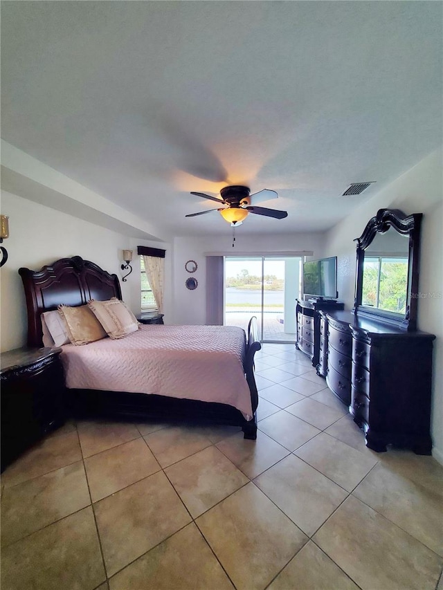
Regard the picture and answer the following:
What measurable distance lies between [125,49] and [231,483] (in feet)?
8.63

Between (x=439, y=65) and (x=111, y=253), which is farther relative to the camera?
(x=111, y=253)

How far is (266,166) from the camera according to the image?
2.05 metres

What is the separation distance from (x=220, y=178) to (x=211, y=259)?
312cm

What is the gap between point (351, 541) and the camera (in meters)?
1.23

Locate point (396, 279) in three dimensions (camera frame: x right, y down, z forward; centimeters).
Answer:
(181, -16, 226)

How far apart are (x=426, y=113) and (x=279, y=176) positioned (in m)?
1.11

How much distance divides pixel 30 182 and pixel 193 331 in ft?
7.58

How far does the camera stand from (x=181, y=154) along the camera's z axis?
1845mm

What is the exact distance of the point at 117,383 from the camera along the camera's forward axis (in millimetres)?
2229

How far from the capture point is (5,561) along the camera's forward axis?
112cm

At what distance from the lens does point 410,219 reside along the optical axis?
6.60 feet

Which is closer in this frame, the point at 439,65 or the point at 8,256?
the point at 439,65

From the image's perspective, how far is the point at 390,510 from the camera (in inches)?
55.1

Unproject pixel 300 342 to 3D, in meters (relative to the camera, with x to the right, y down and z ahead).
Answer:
(1.62, 0.97, 4.52)

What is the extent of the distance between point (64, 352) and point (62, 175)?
1.82 meters

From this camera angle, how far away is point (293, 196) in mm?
2805

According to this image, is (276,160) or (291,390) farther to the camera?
(291,390)

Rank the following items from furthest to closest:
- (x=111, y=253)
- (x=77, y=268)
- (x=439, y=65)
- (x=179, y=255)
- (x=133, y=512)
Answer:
(x=179, y=255) > (x=111, y=253) > (x=77, y=268) > (x=133, y=512) > (x=439, y=65)

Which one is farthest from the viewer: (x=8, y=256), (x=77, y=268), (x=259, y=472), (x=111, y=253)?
(x=111, y=253)

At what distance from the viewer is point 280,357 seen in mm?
4301

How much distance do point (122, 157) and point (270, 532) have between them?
289 centimetres

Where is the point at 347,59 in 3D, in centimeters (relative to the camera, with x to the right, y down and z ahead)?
(61, -115, 106)
